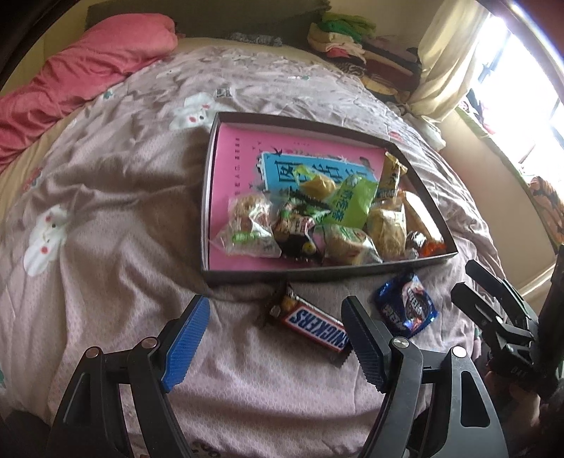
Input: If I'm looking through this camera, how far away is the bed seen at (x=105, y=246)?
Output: 14.7 cm
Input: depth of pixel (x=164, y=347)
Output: 6.7 cm
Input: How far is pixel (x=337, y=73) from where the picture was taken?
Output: 75.5 cm
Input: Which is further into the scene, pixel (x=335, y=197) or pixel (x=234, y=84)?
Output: Pixel (x=234, y=84)
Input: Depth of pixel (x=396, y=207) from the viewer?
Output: 21.3 cm
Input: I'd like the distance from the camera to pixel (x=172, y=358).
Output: 6.4 cm
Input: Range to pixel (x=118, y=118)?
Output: 24.8 cm
